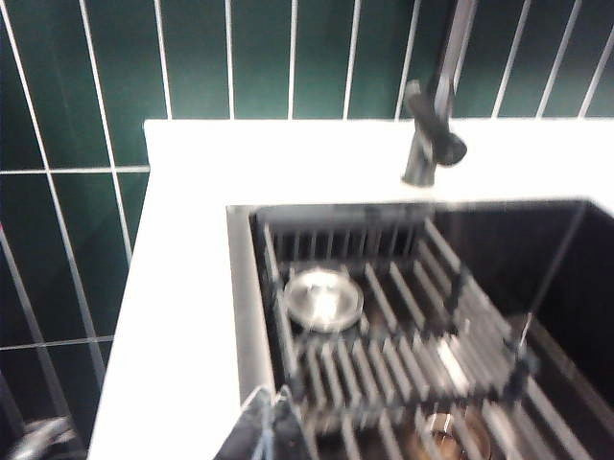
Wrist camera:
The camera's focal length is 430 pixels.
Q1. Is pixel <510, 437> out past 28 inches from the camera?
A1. no

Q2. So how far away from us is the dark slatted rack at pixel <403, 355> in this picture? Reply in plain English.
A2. Along the camera's viewing axis, the dark slatted rack at pixel <403, 355> is 17 inches out.

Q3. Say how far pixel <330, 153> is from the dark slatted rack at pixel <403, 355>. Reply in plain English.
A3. In the real scene, pixel <330, 153> and the dark slatted rack at pixel <403, 355> are separated by 12 inches, point to point.

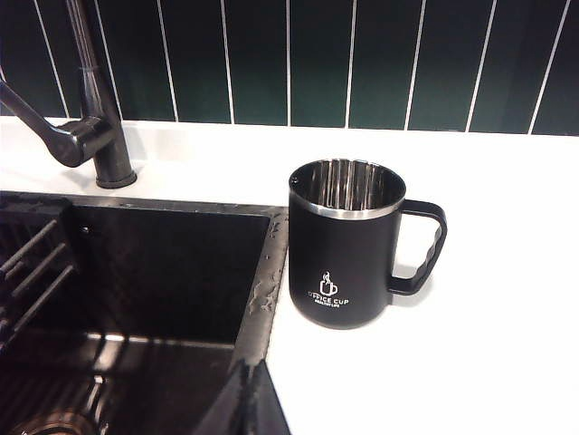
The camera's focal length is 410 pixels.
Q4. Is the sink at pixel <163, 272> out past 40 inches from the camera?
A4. no

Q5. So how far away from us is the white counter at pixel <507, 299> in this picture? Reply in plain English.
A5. Along the camera's viewing axis, the white counter at pixel <507, 299> is 14 inches out.

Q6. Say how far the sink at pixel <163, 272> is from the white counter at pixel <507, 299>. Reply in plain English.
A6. In the real scene, the sink at pixel <163, 272> and the white counter at pixel <507, 299> are separated by 15 inches, point to point.

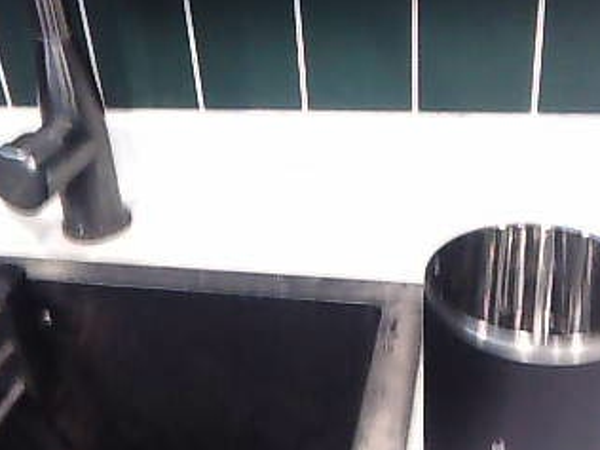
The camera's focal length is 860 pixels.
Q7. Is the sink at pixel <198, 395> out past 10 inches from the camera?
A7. yes

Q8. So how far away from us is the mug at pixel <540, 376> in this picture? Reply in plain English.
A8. Along the camera's viewing axis, the mug at pixel <540, 376> is 12 inches out.

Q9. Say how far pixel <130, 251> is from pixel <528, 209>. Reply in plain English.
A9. In the real scene, pixel <130, 251> and pixel <528, 209> are separated by 11 inches, point to point.

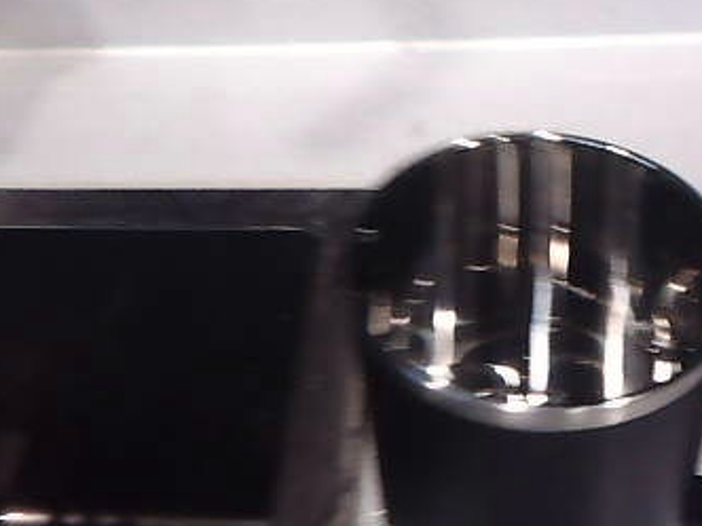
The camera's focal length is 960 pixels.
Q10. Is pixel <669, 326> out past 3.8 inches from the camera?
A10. yes

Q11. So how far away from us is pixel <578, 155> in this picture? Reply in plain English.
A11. Along the camera's viewing axis, pixel <578, 155> is 9 inches out.

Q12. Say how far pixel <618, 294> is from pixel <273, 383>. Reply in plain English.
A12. In the real scene, pixel <618, 294> and pixel <273, 383> are separated by 8 inches, point to point.

